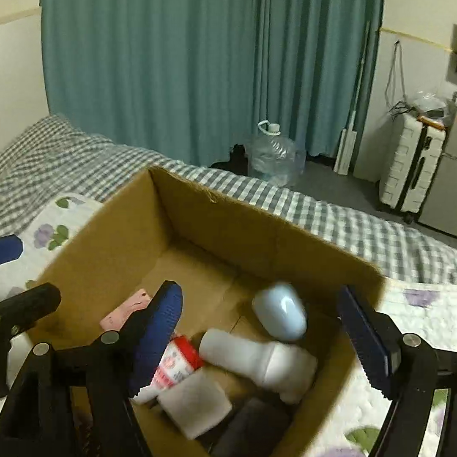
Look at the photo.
Question: What's the grasp width for the light blue earbud case near <280, 310>? No need to be exact. Don't use digits.
Answer: Forty-two millimetres.

Question: If you measured from the camera, would the cardboard box near <105, 241> or the white block near <194, 406> be closer?
Answer: The white block.

Question: How far does the camera sit from the light blue earbud case near <280, 310>? No need to be exact. Don't use digits.
Answer: Two hundred sixteen millimetres.

